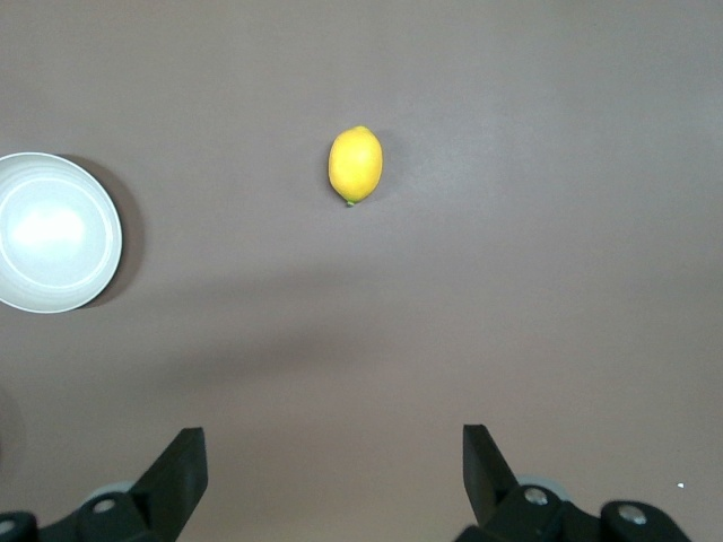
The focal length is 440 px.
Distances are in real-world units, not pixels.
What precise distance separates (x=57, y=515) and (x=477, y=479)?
2.346 feet

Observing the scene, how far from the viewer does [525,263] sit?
577 millimetres

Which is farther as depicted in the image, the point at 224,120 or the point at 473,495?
the point at 224,120

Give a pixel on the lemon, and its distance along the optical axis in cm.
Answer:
(354, 165), 50.0 cm

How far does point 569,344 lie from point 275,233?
423 millimetres

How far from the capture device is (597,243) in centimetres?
57.6

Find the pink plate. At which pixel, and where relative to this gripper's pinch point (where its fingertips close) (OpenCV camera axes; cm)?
(51, 233), offset (-38.4, -11.0, 38.3)

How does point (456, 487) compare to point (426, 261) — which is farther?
point (456, 487)

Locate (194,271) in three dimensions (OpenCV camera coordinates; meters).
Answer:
(-0.221, -0.002, 0.568)

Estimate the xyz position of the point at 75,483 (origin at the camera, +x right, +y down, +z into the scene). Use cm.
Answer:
(-40.1, 29.3, 60.0)

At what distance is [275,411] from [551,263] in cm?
42.2

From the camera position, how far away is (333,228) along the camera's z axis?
1.857 feet

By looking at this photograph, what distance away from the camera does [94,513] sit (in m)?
0.100

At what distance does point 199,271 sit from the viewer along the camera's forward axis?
1.865ft

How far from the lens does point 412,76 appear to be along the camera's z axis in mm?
545

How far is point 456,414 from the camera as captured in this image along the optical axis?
601mm

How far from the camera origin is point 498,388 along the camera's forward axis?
1.960 feet

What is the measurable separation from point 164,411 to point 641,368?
25.87 inches

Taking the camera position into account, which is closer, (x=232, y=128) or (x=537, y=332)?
(x=232, y=128)
